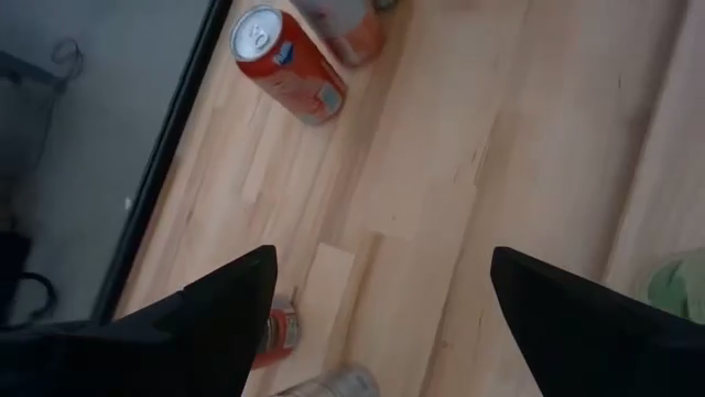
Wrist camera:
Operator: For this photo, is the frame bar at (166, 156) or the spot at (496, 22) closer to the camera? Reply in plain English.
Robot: The spot at (496, 22) is nearer.
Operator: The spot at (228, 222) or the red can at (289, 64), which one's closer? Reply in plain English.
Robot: the red can at (289, 64)
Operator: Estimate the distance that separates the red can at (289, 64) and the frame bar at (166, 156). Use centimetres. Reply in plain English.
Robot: That's roughly 26.2 centimeters.
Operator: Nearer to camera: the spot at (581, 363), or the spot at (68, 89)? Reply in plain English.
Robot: The closer one is the spot at (581, 363).
